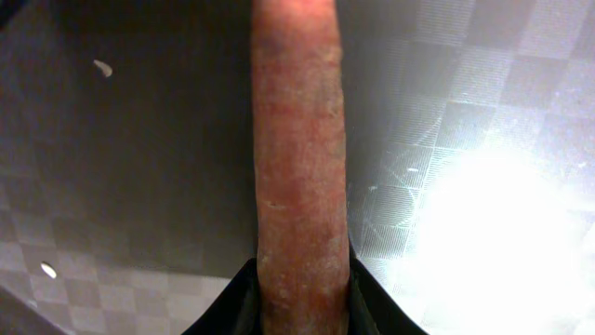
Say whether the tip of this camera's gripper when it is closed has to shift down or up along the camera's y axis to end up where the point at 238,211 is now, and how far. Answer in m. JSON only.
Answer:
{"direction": "up", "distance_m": 0.021}

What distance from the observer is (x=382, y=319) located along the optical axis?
59 mm

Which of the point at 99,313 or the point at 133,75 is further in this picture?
the point at 99,313

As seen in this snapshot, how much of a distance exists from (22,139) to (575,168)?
15.5 centimetres

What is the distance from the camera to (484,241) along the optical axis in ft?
0.30

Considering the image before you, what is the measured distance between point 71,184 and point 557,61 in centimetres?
13.6

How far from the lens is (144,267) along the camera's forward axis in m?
0.10

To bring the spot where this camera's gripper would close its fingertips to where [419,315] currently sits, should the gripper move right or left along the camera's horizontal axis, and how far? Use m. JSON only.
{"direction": "right", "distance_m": 0.042}

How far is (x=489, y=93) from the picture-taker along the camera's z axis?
0.07 metres

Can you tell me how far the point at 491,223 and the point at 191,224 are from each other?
0.296 ft

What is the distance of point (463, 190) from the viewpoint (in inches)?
3.34

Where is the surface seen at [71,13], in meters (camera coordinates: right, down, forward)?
(-0.056, -0.038, 0.073)

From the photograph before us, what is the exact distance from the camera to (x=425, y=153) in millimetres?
82

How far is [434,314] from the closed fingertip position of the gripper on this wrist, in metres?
0.05

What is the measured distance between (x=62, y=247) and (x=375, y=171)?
0.10m

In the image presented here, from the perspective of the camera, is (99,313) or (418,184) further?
(99,313)

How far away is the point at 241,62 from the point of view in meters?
0.08

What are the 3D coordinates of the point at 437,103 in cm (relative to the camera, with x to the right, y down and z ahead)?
(3.5, -1.6, 7.7)

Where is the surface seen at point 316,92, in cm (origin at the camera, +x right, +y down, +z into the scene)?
(0.4, -1.7, 7.0)

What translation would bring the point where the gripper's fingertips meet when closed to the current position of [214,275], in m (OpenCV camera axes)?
(-0.028, 0.002, 0.005)

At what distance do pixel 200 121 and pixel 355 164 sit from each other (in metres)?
0.04

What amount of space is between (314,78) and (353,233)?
48 mm

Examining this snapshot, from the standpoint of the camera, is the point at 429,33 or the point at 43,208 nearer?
the point at 429,33

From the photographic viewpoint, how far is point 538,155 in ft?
0.26

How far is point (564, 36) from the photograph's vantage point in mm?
70
